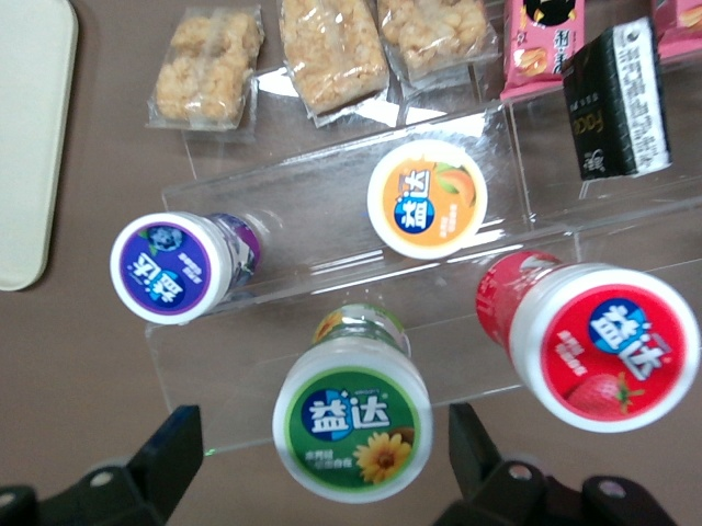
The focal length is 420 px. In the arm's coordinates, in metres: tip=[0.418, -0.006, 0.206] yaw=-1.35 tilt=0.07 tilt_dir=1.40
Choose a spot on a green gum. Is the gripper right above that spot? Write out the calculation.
Green gum: at (352, 419)
Going straight down, the gripper lands at: (329, 408)
Offset right in the picture ≈ 0.009 m
Offset up in the picture ≈ 0.003 m
Picture right, in the arm's axes = (cos(yaw), sin(yaw)) = (cos(-1.35), sin(-1.35)) = (0.219, -0.976)
Picture up, in the arm's axes = (-sin(yaw), cos(yaw)) = (0.976, 0.219)
Move = offset right · picture right + offset up · picture up = 0.009 · (0.219, -0.976) + 0.003 · (0.976, 0.219) = (0.005, -0.008) m
Target = tip + move = (0.418, -0.006) + (0.005, -0.008) = (0.423, -0.014) m
Distance to move = √(0.005² + (-0.008)²) = 0.009 m
Lined up (within 0.02 m)? 0.009 < 0.02, so yes
